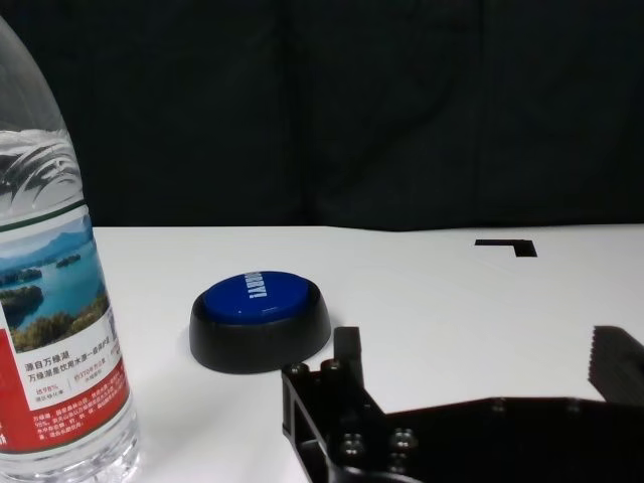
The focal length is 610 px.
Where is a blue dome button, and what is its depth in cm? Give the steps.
Location: (256, 297)
Edges: (203, 298), (307, 298)
Size in pixels = 307 - 203 = 104 px
Physical size: about 6.3 cm
Depth = focal length * physical size / size in pixels = 610 * 6.3 / 104 = 37.0 cm
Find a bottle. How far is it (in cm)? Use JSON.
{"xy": [67, 415], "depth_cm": 23.7}
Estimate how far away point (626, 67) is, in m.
0.474
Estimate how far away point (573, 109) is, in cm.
49.5
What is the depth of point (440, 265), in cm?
48.4
